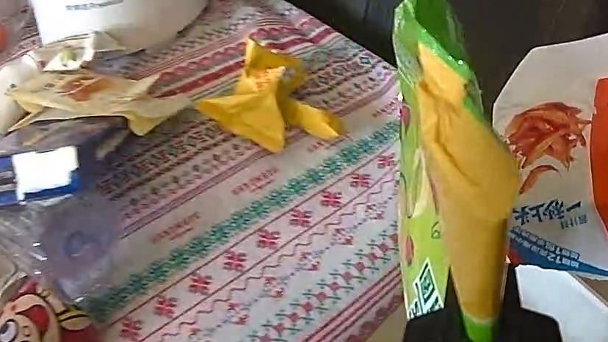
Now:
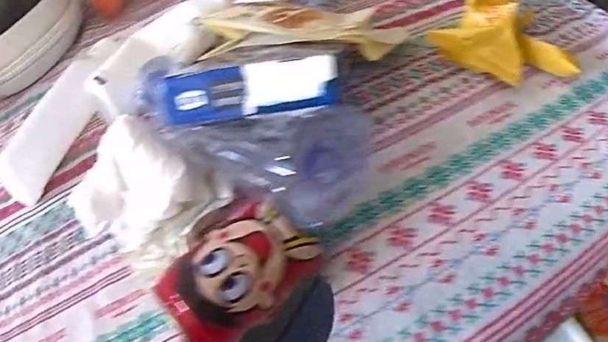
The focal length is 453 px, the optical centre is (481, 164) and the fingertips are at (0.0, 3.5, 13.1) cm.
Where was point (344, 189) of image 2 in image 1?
[107, 265]
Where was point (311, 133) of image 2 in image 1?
[65, 219]
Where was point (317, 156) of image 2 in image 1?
[72, 240]
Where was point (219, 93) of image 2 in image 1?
out of view
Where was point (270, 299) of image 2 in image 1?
out of view
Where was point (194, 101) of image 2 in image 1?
out of view
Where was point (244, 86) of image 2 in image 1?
[15, 174]
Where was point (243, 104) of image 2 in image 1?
[16, 191]
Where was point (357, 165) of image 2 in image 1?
[112, 244]
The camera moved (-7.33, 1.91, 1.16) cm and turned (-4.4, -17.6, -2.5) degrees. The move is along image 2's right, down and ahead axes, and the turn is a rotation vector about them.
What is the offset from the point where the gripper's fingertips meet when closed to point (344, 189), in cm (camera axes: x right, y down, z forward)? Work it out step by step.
In image 1: (107, 265)
Lens distortion: too large to triangulate
Depth by eye ≈ 20.7 cm
Right of the camera ≈ -6.5 cm
Down from the camera ≈ 1.2 cm
From the fingertips = (right, down, depth) - fingertips = (-6.5, 1.2, 20.7) - (0.0, 3.5, 13.1) = (-6.5, -2.3, 7.6) cm
Between the fingers? no
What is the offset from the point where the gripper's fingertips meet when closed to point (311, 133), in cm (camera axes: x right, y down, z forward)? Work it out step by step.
In image 1: (65, 219)
Lens distortion: too large to triangulate
Depth by eye ≈ 18.1 cm
Right of the camera ≈ -7.2 cm
Down from the camera ≈ -1.3 cm
From the fingertips = (right, down, depth) - fingertips = (-7.2, -1.3, 18.1) - (0.0, 3.5, 13.1) = (-7.2, -4.8, 5.0) cm
Between the fingers? no
